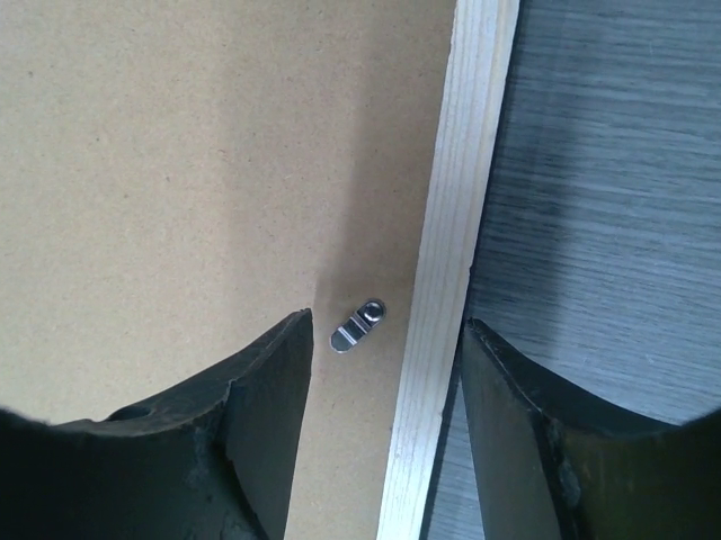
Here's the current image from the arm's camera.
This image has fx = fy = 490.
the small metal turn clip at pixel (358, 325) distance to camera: 0.160 meters
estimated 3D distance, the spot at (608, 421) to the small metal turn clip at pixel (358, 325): 0.099 meters
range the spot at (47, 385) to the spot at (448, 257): 0.191 meters
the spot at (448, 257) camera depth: 0.135 meters
